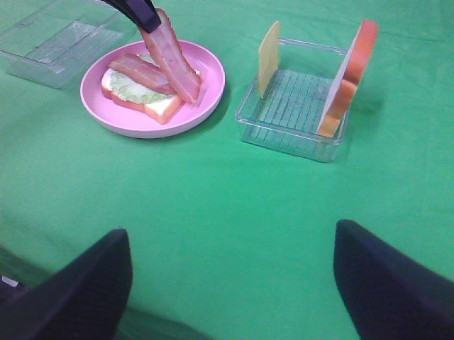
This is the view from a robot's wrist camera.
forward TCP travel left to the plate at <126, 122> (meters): 0.38
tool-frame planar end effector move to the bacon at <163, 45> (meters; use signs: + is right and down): (-0.07, -0.04)
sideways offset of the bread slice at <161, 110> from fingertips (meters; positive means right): -0.08
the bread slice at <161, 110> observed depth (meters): 0.49
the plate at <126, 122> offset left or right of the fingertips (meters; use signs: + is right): -0.13
